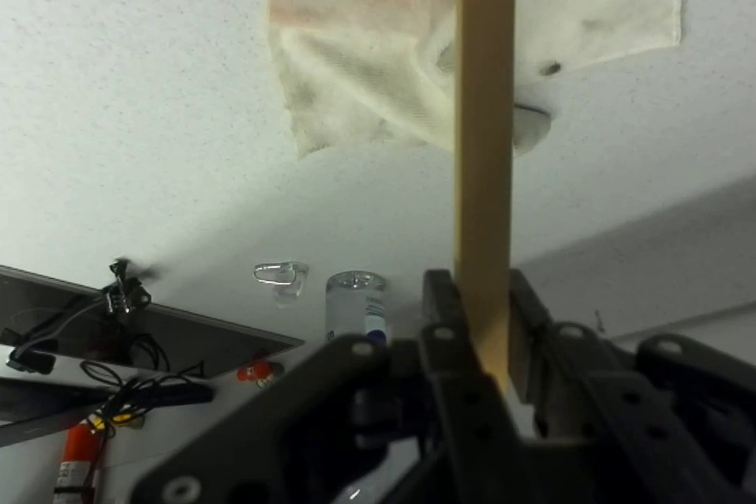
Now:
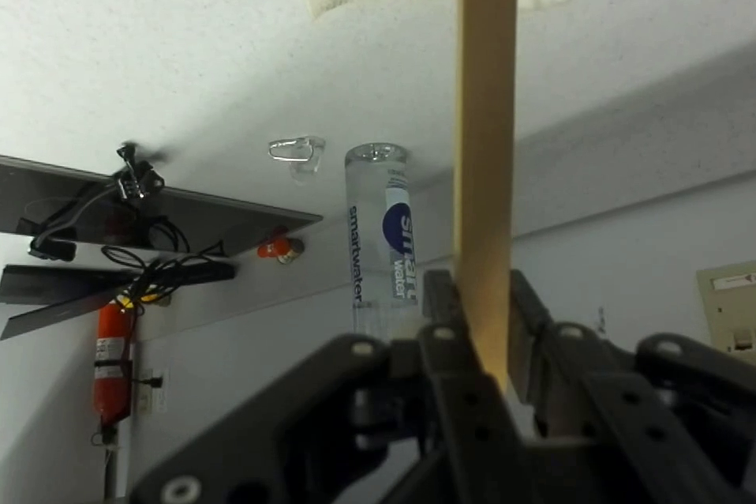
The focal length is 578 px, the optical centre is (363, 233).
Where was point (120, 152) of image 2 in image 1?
[112, 267]
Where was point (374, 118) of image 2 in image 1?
[354, 248]
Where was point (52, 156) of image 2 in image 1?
[47, 267]
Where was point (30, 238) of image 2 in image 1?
[11, 349]
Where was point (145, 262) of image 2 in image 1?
[123, 380]
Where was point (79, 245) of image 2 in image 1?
[59, 358]
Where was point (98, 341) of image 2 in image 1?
[62, 464]
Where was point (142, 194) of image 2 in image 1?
[128, 309]
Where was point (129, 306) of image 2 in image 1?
[100, 427]
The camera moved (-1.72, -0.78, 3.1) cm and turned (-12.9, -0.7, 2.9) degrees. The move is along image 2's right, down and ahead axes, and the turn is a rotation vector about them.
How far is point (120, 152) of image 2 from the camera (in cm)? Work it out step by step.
In image 1: (112, 267)
Lens distortion: small
With the camera's turn undone = (112, 267) rotated by (12.9, 0.7, -2.9) degrees = (117, 149)
Shift in x = 117 - 120 = -3 px, too small to triangulate
Depth ≈ 65.1 cm
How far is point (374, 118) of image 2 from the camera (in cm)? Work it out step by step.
In image 1: (354, 248)
Lens distortion: small
With the camera's turn undone = (354, 248) rotated by (12.9, 0.7, -2.9) degrees = (358, 117)
Shift in x = 358 - 374 = -16 px
Pixels from centre = 358 - 363 = -5 px
Depth = (focal length · move right - pixels from centre · move ahead) / shift = (578 · (-1.72) - (-5) · 3.1) / (-16) = (-994.16 - (-15.5)) / (-16) = -978.66 / (-16) = 61.2 cm
